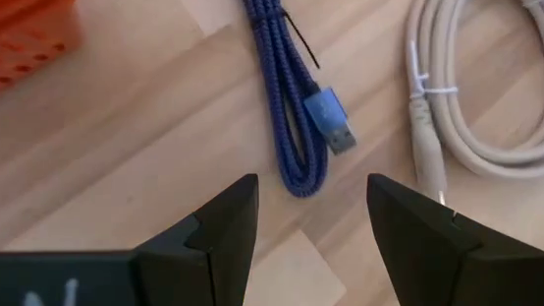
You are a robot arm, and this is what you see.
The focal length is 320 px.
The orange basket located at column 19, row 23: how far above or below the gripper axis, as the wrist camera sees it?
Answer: up: 5.5 centimetres
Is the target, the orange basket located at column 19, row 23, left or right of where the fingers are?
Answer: left
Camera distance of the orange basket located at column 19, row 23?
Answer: 7.8 centimetres
